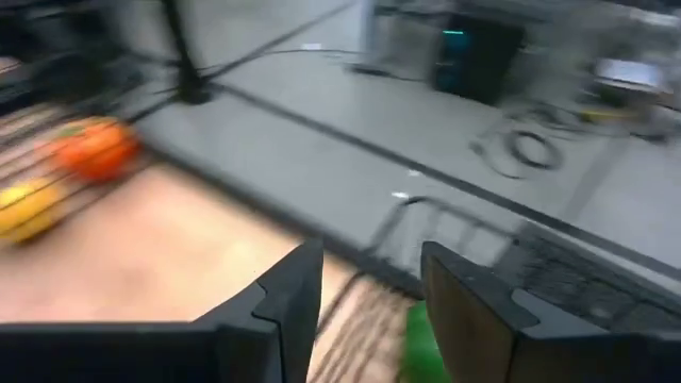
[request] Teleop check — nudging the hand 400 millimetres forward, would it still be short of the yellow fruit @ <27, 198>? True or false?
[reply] false
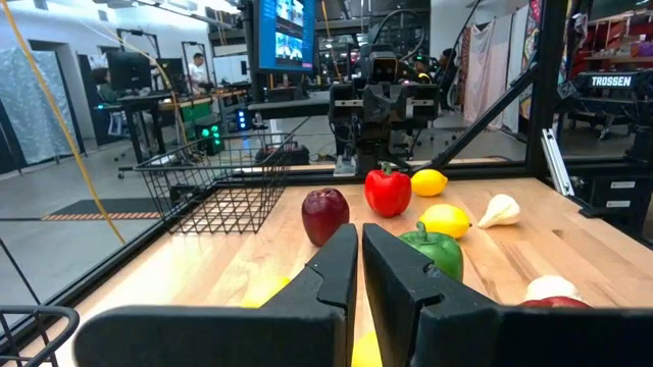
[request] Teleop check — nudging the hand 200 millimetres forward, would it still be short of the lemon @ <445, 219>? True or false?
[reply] true
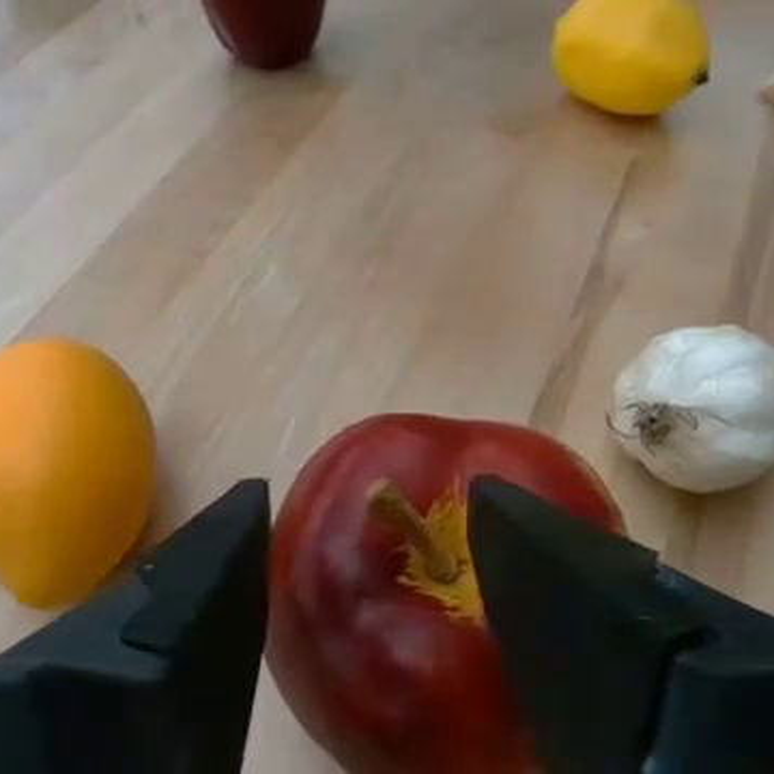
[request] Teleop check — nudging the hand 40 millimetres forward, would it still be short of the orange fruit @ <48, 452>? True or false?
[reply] true
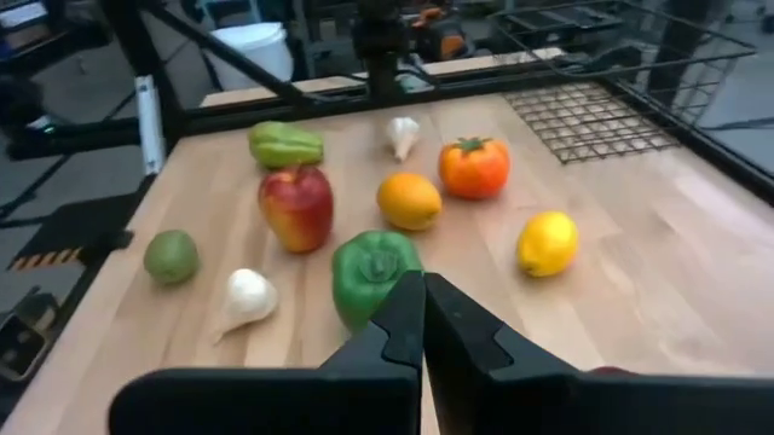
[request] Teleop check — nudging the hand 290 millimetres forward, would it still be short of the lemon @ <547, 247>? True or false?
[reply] false
